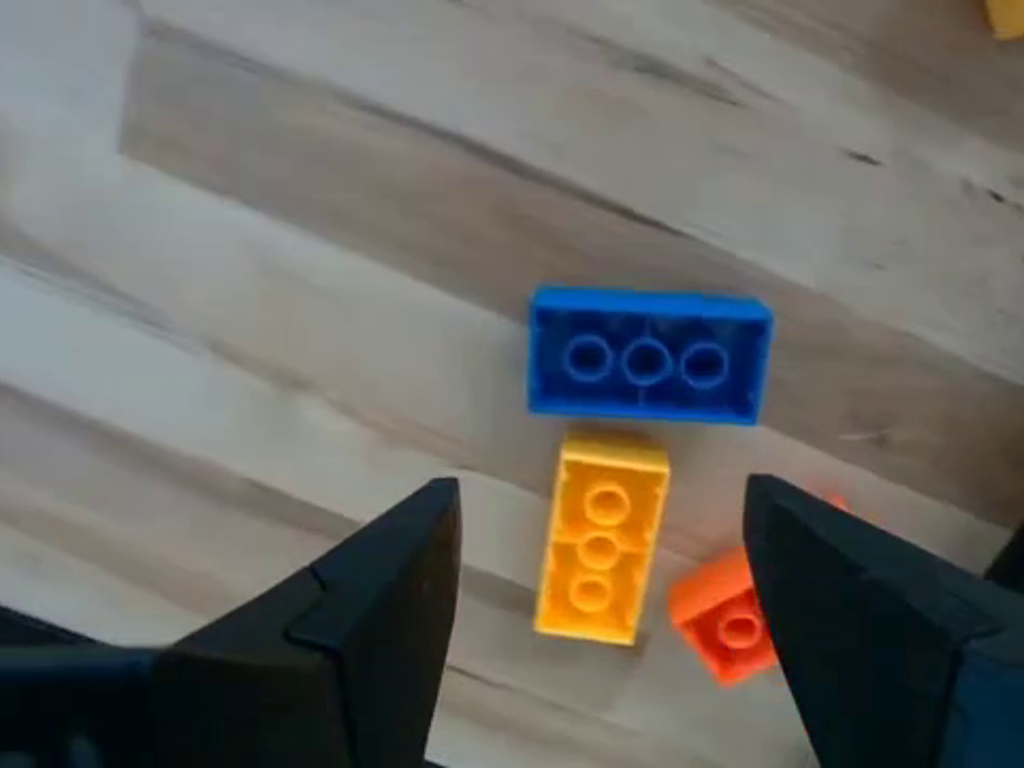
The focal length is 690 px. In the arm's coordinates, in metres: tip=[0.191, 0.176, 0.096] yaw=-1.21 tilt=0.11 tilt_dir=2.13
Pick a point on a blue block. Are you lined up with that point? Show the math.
Blue block: at (649, 359)
Going straight down, the gripper lands at: (616, 341)
Error right in the picture ≈ 0.010 m
Error up in the picture ≈ -0.006 m
Picture right, in the arm's axes = (cos(yaw), sin(yaw)) = (cos(-1.21), sin(-1.21)) = (0.353, -0.936)
Picture up, in the arm's axes = (-sin(yaw), cos(yaw)) = (0.936, 0.353)
Move = error right × picture right + error up × picture up = 0.010 × (0.353, -0.936) + (-0.006) × (0.936, 0.353) = (-0.002, -0.011) m
New position = tip + move = (0.191, 0.176) + (-0.002, -0.011) = (0.189, 0.165) m
Length of the move = √((-0.002)² + (-0.011)²) = 0.011 m
Lined up (within 0.02 m)? 0.011 < 0.02, so yes
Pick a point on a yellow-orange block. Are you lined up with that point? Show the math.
Yellow-orange block: at (600, 538)
Going straight down, the gripper lands at: (616, 341)
Error right in the picture ≈ -0.002 m
Error up in the picture ≈ -0.065 m
Picture right, in the arm's axes = (cos(yaw), sin(yaw)) = (cos(-1.21), sin(-1.21)) = (0.353, -0.936)
Picture up, in the arm's axes = (-sin(yaw), cos(yaw)) = (0.936, 0.353)
Move = error right × picture right + error up × picture up = -0.002 × (0.353, -0.936) + (-0.065) × (0.936, 0.353) = (-0.062, -0.021) m
New position = tip + move = (0.191, 0.176) + (-0.062, -0.021) = (0.129, 0.155) m
Length of the move = √((-0.062)² + (-0.021)²) = 0.065 m
Lined up (within 0.02 m)? 0.065 ≥ 0.02, so no
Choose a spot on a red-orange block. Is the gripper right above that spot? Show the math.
Red-orange block: at (728, 615)
Going straight down, the gripper lands at: (616, 341)
Error right in the picture ≈ 0.040 m
Error up in the picture ≈ -0.093 m
Picture right, in the arm's axes = (cos(yaw), sin(yaw)) = (cos(-1.21), sin(-1.21)) = (0.353, -0.936)
Picture up, in the arm's axes = (-sin(yaw), cos(yaw)) = (0.936, 0.353)
Move = error right × picture right + error up × picture up = 0.040 × (0.353, -0.936) + (-0.093) × (0.936, 0.353) = (-0.073, -0.070) m
New position = tip + move = (0.191, 0.176) + (-0.073, -0.070) = (0.118, 0.106) m
Length of the move = √((-0.073)² + (-0.070)²) = 0.101 m
Lined up (within 0.02 m)? 0.101 ≥ 0.02, so no
